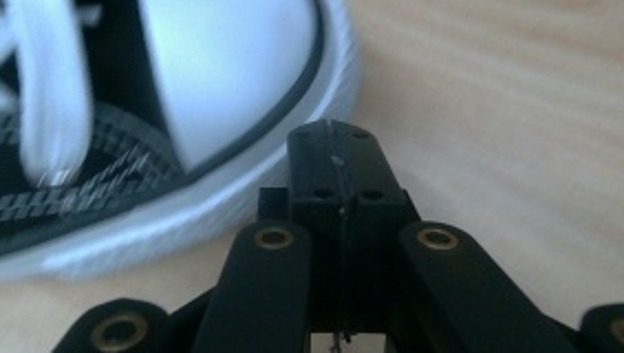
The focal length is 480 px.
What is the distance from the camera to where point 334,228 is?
80mm

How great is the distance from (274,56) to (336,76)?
1.7 cm

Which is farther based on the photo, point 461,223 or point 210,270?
point 461,223

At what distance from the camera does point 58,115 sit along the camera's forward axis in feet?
0.36

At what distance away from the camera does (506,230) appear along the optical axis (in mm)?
147

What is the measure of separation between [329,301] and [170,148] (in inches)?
2.15

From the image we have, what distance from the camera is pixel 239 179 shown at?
108 mm

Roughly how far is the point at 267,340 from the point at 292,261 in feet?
0.05

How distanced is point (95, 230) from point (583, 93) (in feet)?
0.51

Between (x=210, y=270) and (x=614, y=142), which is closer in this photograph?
(x=210, y=270)

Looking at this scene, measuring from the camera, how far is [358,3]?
0.16 metres

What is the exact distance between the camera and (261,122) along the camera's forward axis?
4.57 inches

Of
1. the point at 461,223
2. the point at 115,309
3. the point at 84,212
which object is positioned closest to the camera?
the point at 115,309

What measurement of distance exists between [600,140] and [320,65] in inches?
3.84

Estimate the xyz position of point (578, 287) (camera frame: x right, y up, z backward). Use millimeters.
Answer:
(76, -32, -145)

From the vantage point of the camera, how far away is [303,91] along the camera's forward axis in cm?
12.1

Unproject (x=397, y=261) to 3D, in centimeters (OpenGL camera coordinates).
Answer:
(1.3, -1.3, -7.6)

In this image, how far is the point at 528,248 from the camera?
146 mm

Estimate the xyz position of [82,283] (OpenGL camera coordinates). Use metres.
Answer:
(-0.056, -0.026, -0.115)

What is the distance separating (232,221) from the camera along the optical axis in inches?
4.51

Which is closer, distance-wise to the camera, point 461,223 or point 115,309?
point 115,309

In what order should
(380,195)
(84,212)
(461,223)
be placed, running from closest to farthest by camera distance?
(380,195) < (84,212) < (461,223)
